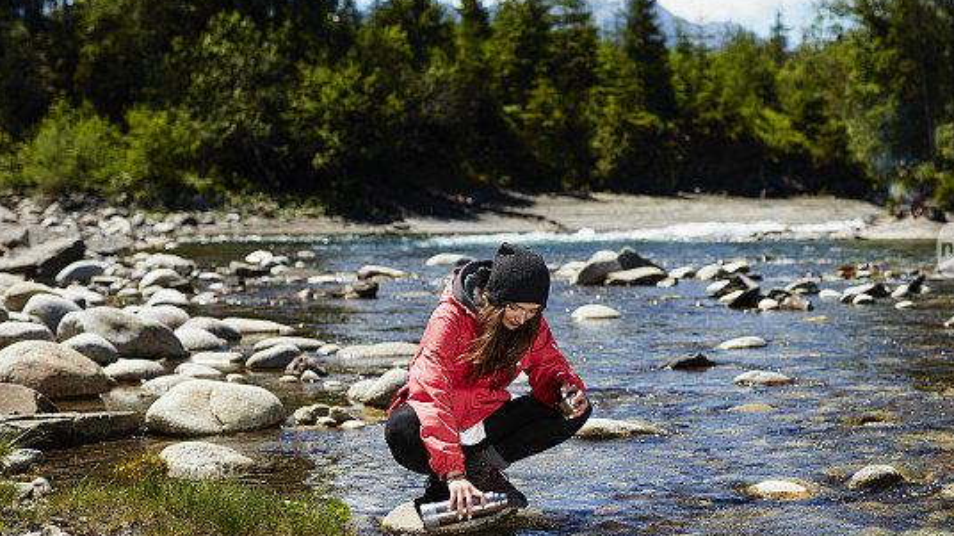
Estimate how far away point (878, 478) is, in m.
6.039
